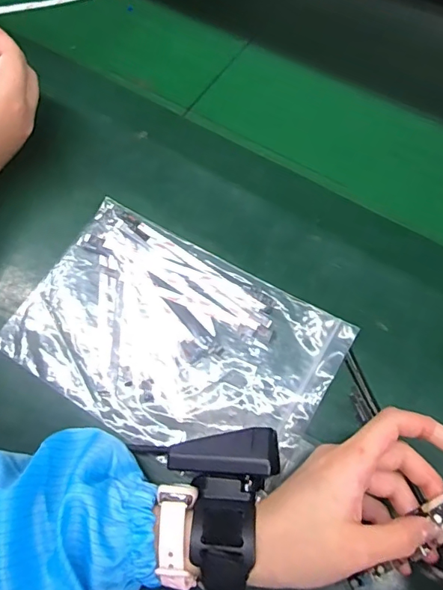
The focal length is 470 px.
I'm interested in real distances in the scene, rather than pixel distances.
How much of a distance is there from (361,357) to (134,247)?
8.16 inches

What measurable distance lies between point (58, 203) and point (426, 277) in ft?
1.069

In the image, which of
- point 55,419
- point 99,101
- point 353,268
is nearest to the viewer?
point 55,419

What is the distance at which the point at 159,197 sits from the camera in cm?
42.2

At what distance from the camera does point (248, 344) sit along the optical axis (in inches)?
14.60

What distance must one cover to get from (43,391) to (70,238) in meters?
0.133

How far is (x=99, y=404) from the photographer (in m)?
0.358

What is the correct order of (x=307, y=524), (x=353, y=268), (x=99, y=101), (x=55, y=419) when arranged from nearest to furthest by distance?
1. (x=307, y=524)
2. (x=55, y=419)
3. (x=353, y=268)
4. (x=99, y=101)

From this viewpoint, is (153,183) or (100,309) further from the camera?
(153,183)

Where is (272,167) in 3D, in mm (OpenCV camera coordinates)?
(46, -117, 423)

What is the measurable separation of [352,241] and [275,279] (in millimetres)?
74

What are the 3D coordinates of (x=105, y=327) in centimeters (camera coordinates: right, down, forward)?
(-9.5, 2.7, 38.0)

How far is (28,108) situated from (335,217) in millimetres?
284

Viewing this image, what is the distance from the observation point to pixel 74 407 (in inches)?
14.05

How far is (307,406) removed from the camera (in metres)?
0.348

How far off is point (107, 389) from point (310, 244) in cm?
20.6

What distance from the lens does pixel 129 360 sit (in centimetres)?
37.0

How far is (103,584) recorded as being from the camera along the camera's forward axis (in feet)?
0.870

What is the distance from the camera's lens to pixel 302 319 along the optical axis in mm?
376

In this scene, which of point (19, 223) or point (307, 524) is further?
point (19, 223)

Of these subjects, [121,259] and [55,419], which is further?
[121,259]

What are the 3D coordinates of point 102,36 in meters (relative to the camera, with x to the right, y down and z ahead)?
(-0.125, -0.271, 0.470)

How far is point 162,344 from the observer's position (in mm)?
373
